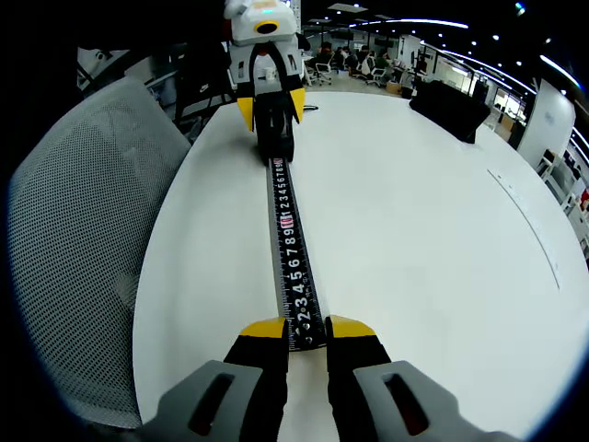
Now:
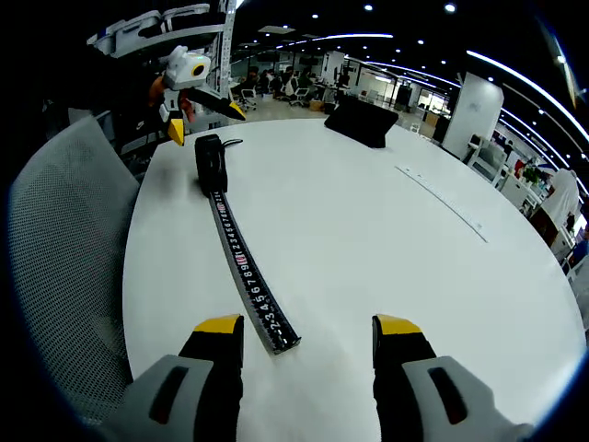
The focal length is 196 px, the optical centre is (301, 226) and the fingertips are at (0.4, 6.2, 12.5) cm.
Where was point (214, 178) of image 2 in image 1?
[276, 142]
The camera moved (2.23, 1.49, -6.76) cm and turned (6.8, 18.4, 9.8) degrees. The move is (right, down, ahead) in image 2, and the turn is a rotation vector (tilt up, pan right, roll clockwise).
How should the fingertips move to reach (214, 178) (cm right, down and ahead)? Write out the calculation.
Match in image 1: (276, 142)
Lens distortion: too large to triangulate
Estimated depth ≈ 26.9 cm
Right of the camera ≈ -13.2 cm
Down from the camera ≈ -7.3 cm
Offset = (right, down, depth) - fingertips = (-13.2, -7.3, 26.9) - (0.4, 6.2, 12.5) = (-13.6, -13.5, 14.4) cm
Is that point where the fingertips would close? no
